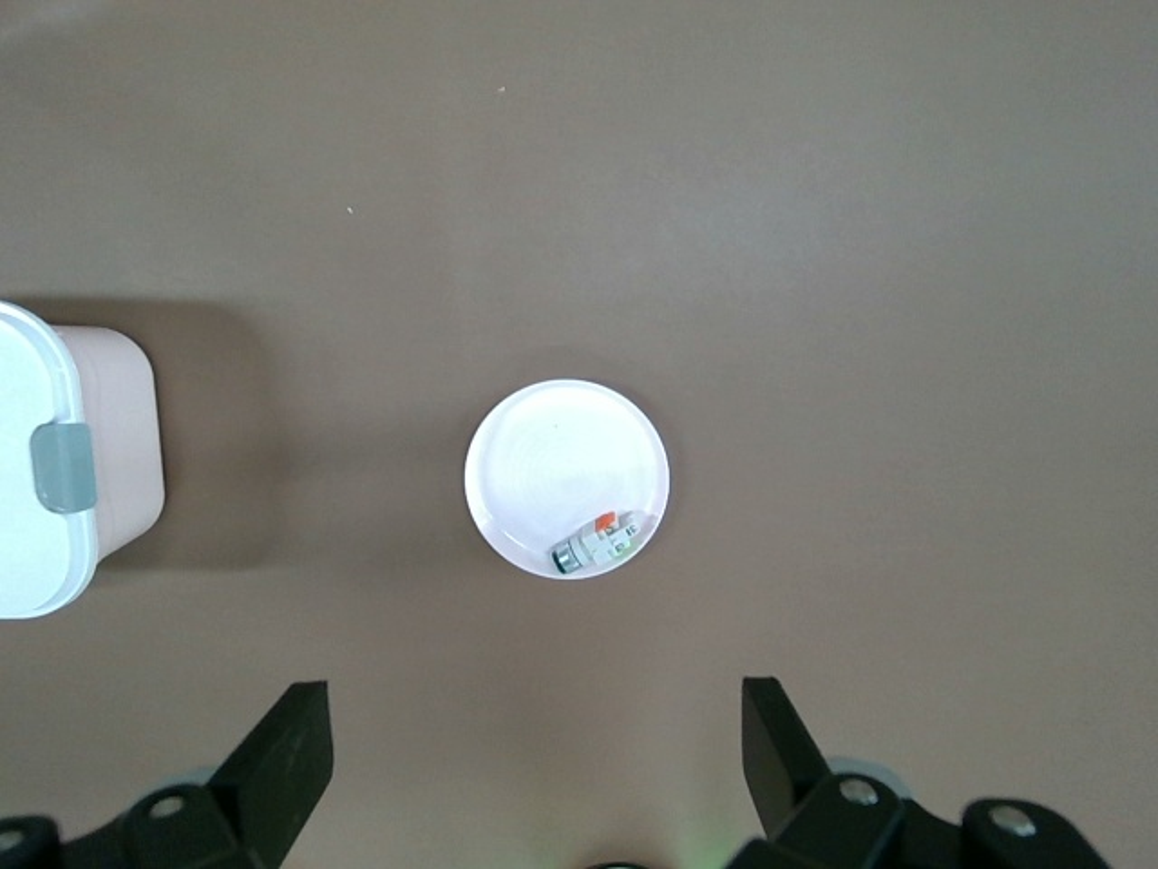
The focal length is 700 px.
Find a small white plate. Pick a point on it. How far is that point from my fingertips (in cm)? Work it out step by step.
Where the fingertips would meet: at (536, 692), depth ≈ 16.4 cm
Small white plate: at (565, 453), depth ≈ 64.2 cm
Ahead = object depth − fingertip depth = 64.2 − 16.4 = 47.8 cm
Right of the fingertips ≈ -0.5 cm
Down from the fingertips ≈ -4.5 cm
Total distance = √(ahead² + right² + down²) = √(47.8² + (-0.5)² + (-4.5)²) = 48.0 cm
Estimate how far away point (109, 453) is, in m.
0.556
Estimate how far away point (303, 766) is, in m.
0.134
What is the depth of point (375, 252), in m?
0.620
